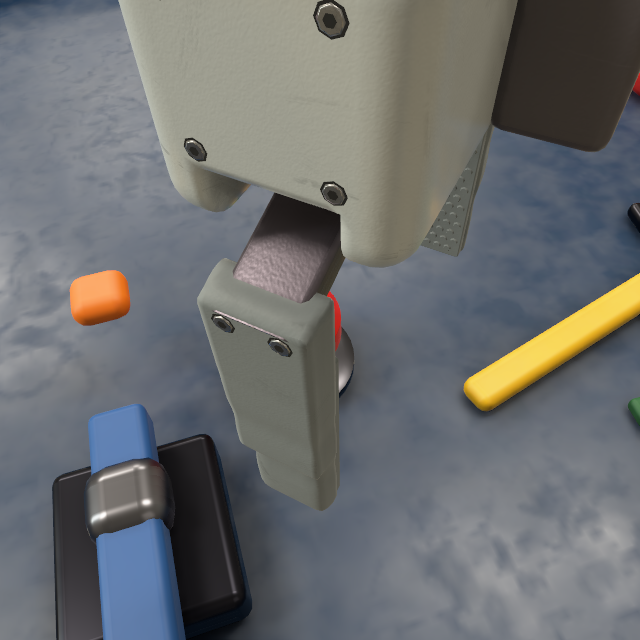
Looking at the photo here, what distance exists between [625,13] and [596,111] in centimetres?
1.6

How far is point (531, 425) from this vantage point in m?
0.526

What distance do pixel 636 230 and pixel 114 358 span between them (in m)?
0.593

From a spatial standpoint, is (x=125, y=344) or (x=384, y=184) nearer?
(x=384, y=184)

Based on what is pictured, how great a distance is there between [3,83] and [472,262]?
2.589 ft

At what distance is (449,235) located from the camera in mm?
227

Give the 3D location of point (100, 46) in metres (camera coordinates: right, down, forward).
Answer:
(-0.371, -0.462, 0.991)

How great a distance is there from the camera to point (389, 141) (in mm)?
74

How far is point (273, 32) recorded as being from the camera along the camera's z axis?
69mm

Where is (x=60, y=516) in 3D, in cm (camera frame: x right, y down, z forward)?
(-19.5, 14.7, 44.0)

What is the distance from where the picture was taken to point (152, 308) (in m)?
0.628

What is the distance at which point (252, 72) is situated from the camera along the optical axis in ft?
0.245

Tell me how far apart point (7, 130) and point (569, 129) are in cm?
92.6

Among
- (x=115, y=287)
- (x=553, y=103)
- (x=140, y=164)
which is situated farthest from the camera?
(x=140, y=164)

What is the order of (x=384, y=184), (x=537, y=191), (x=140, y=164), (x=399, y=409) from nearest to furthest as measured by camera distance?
(x=384, y=184), (x=399, y=409), (x=537, y=191), (x=140, y=164)

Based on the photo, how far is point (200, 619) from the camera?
1.307ft

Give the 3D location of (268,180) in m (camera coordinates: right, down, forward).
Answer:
(-0.008, -0.021, 0.088)

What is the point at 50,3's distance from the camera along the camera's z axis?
3.615 feet

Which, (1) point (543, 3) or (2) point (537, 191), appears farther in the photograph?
(2) point (537, 191)

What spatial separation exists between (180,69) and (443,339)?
0.531 metres

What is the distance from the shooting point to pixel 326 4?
6.3 cm

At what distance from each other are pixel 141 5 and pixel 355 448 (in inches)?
18.61

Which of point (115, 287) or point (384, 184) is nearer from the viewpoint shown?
point (384, 184)
